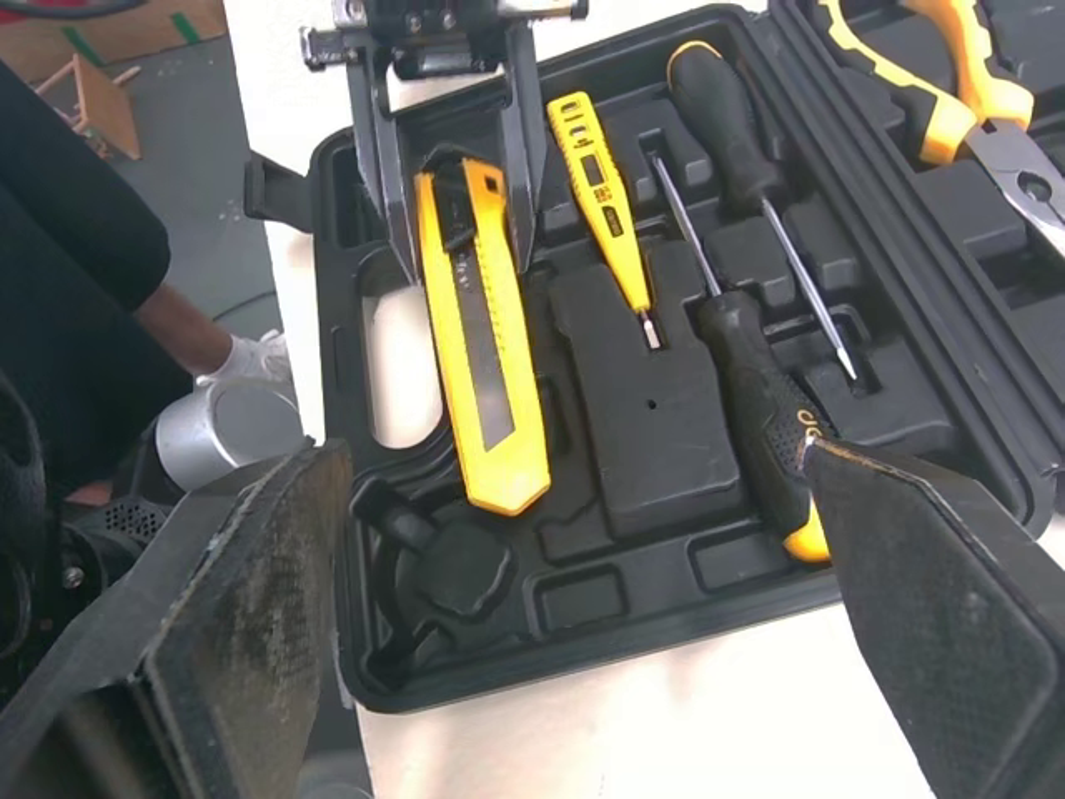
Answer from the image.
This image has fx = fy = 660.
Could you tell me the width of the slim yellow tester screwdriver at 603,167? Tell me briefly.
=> Something like 15 mm.
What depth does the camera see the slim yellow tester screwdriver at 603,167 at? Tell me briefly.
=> The slim yellow tester screwdriver at 603,167 sits about 245 mm away.
